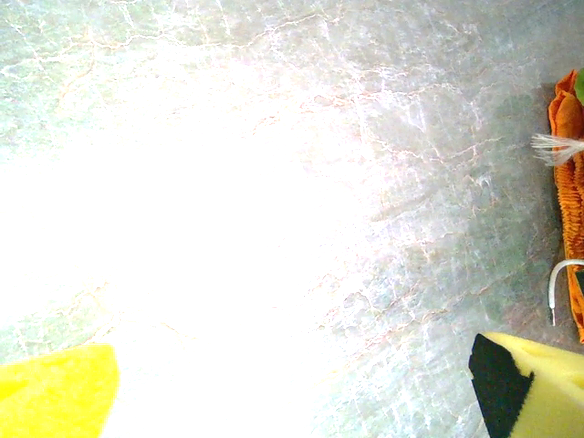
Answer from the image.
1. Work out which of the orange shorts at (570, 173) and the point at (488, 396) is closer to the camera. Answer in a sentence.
Comparing the orange shorts at (570, 173) and the point at (488, 396), the smaller distance from the camera belongs to the point at (488, 396).
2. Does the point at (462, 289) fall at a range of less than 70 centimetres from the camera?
yep
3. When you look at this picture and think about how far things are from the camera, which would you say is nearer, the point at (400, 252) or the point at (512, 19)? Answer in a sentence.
Looking at the point at (400, 252) and the point at (512, 19), the camera sits closer to the point at (400, 252).
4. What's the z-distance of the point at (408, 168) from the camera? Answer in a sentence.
Relative to the camera, the point at (408, 168) sits at a depth of 28.1 centimetres.
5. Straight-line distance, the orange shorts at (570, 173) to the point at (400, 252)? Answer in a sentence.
The 3D distance between the orange shorts at (570, 173) and the point at (400, 252) comes to 26.1 centimetres.
